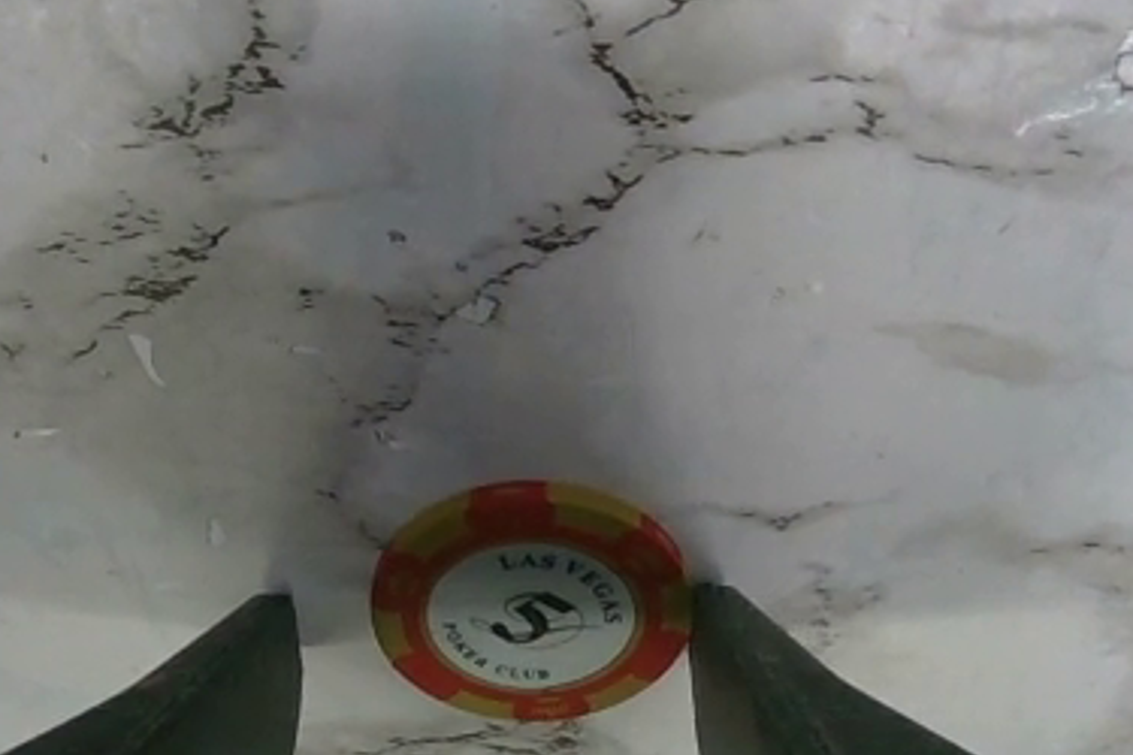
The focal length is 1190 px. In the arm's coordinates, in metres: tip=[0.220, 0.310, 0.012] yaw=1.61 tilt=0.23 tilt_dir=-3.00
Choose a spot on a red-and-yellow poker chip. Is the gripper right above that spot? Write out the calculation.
Red-and-yellow poker chip: pixel (530, 602)
Where the gripper would land: (494, 616)
Error right in the picture ≈ 0.004 m
Error up in the picture ≈ 0.003 m
Picture right, in the arm's axes = (cos(yaw), sin(yaw)) = (cos(1.61), sin(1.61)) = (-0.039, 0.999)
Picture up, in the arm's axes = (-sin(yaw), cos(yaw)) = (-0.999, -0.039)
Move = error right × picture right + error up × picture up = 0.004 × (-0.039, 0.999) + 0.003 × (-0.999, -0.039) = (-0.003, 0.004) m
Goal = tip + move = (0.220, 0.310) + (-0.003, 0.004) = (0.217, 0.314) m
Distance to move = √((-0.003)² + 0.004²) = 0.005 m
Lined up (within 0.02 m)? 0.005 < 0.02, so yes
